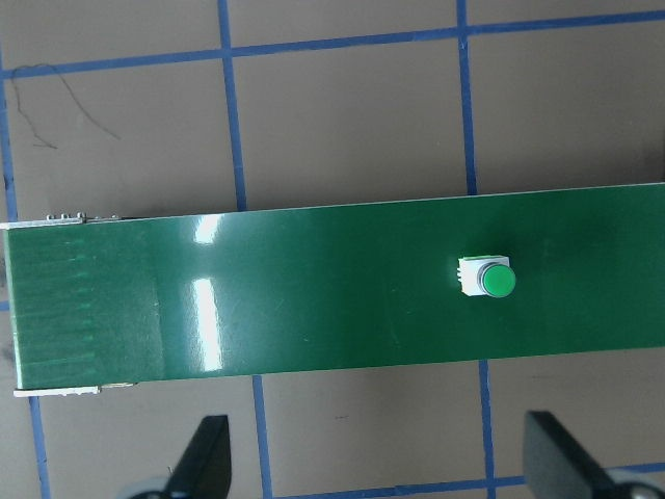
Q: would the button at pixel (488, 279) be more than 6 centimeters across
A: no
